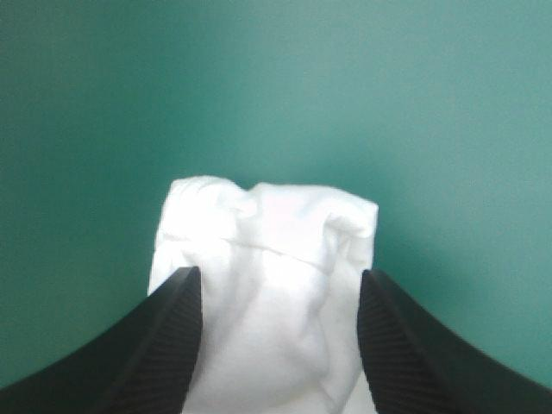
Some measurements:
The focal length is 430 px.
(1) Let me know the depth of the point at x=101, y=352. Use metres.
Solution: 0.077
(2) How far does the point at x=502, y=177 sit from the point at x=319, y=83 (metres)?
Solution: 0.074
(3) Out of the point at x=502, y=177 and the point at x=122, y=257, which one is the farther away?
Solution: point at x=122, y=257
